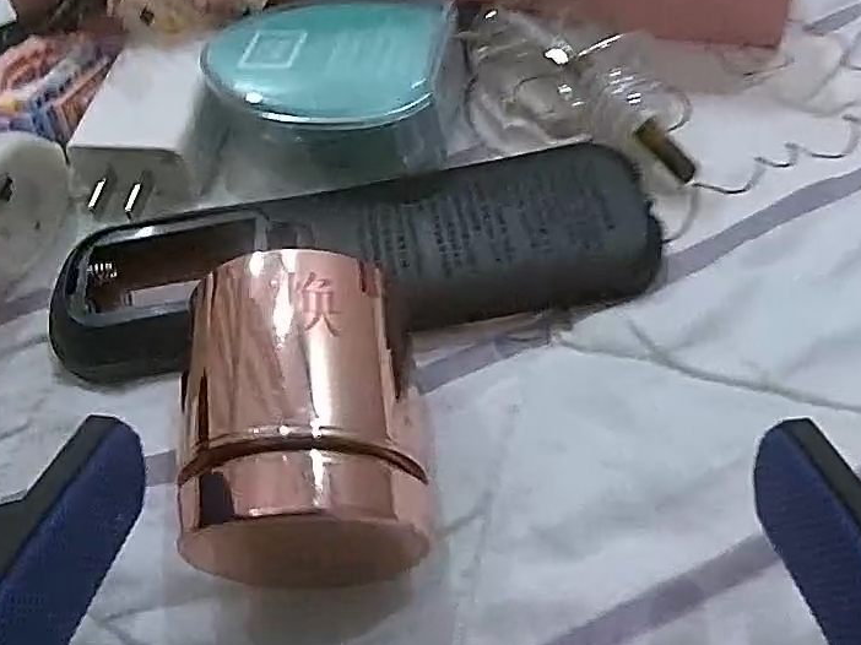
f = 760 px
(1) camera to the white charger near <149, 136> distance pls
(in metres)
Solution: 0.20
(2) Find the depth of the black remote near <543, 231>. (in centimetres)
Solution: 17
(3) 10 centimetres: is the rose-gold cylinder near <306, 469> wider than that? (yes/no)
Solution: No
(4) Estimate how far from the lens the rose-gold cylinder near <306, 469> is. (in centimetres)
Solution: 11
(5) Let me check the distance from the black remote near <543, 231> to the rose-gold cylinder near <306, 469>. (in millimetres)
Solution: 84
